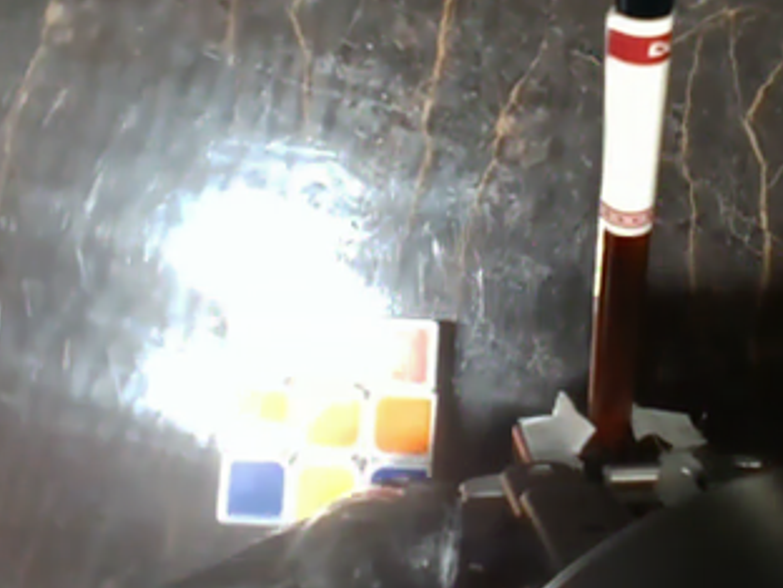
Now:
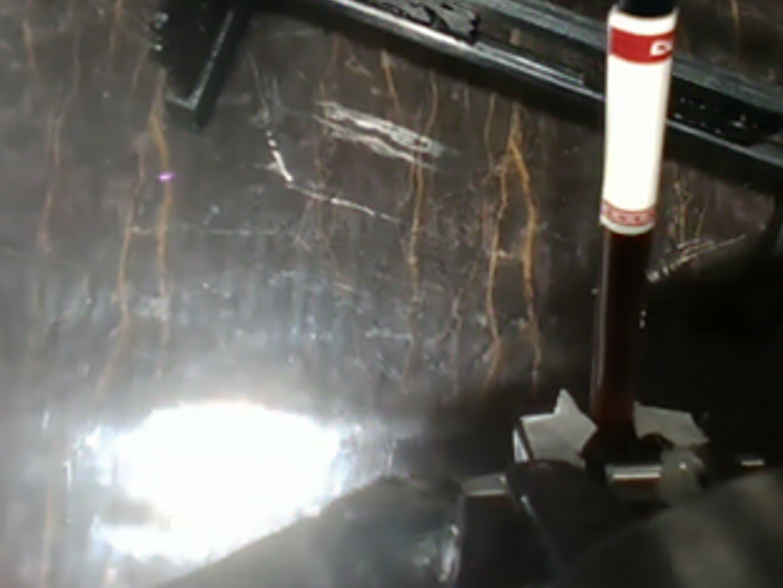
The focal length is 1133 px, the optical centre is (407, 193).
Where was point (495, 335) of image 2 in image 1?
out of view
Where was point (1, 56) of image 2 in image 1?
out of view
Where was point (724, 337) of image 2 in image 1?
out of view
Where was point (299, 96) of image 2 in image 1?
out of view
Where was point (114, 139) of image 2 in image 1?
out of view
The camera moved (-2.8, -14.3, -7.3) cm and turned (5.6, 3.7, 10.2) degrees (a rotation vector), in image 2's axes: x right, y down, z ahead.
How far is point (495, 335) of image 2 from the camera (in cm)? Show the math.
In image 1: out of view, so can't triangulate
Depth by eye ~ 45.1 cm
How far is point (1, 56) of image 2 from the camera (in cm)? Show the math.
In image 1: out of view, so can't triangulate
Depth by eye ~ 46.5 cm
